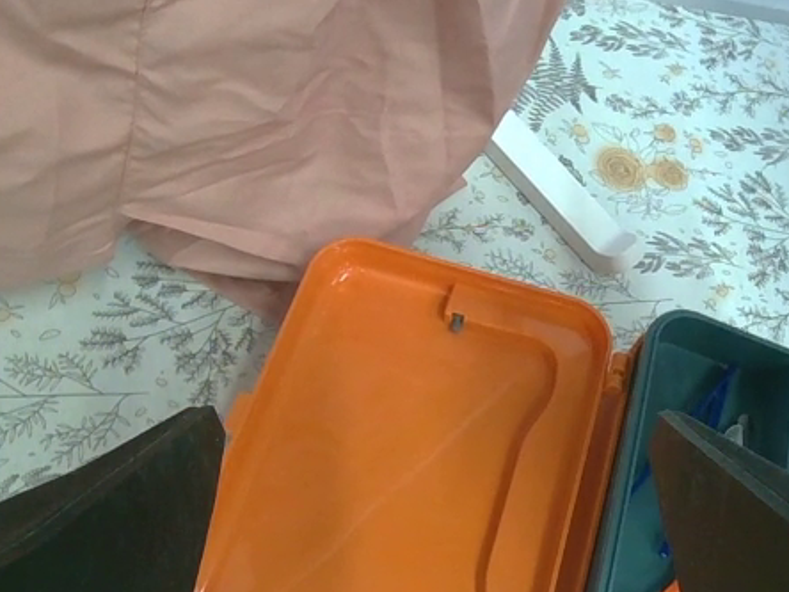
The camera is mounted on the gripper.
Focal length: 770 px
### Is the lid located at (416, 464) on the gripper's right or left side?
left

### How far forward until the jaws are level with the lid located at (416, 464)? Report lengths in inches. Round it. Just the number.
4

